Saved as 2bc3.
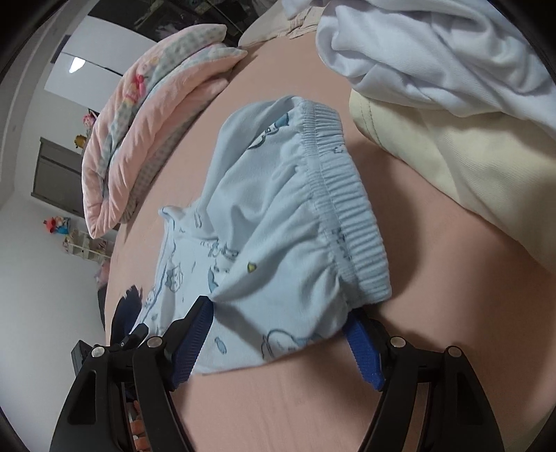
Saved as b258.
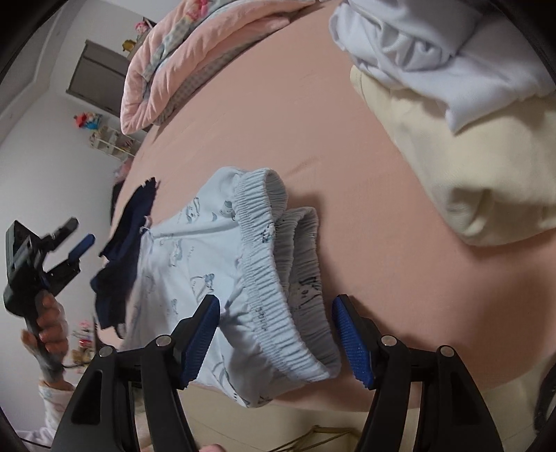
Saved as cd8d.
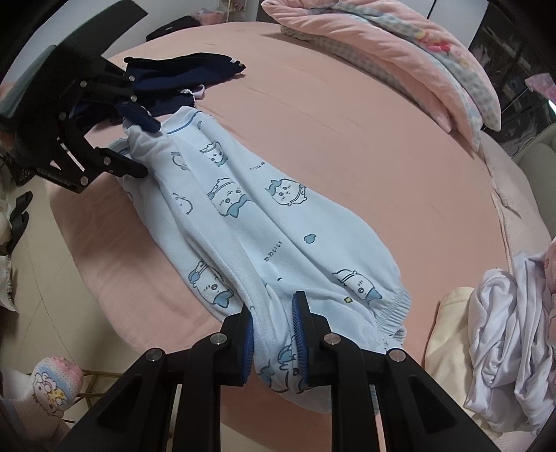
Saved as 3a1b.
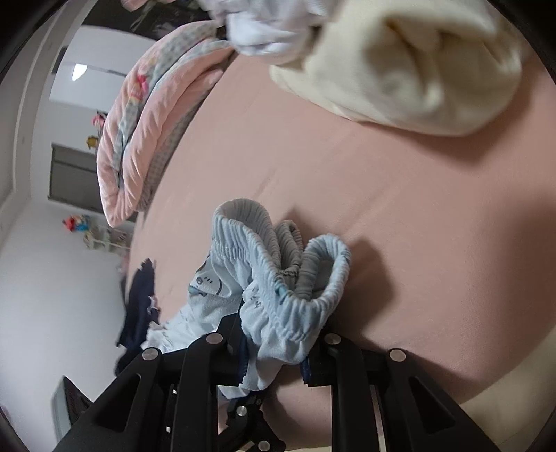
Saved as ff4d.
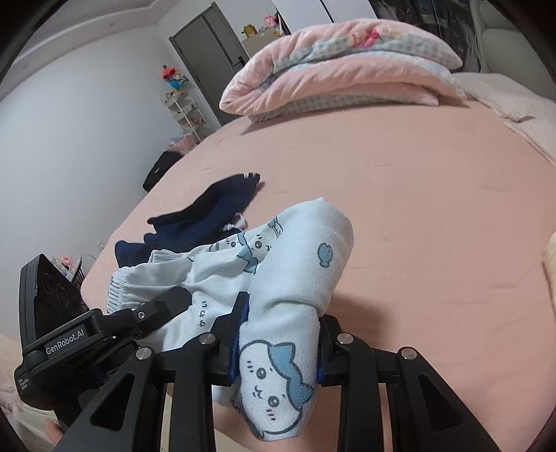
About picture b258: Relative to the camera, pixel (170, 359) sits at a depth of 67 millimeters.
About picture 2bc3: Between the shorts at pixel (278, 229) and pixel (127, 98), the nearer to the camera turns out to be the shorts at pixel (278, 229).
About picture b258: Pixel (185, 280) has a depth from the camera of 207 millimeters.
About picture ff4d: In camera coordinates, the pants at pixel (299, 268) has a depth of 90 millimeters.
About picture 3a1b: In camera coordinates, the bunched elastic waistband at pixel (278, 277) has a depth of 76 millimeters.
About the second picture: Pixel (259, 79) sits 315 millimeters from the camera.
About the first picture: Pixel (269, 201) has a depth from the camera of 95 millimeters.
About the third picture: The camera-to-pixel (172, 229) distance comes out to 160 millimeters.
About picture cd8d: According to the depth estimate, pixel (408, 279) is 199 millimeters from the camera.
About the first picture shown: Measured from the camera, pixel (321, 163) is 86 millimeters away.
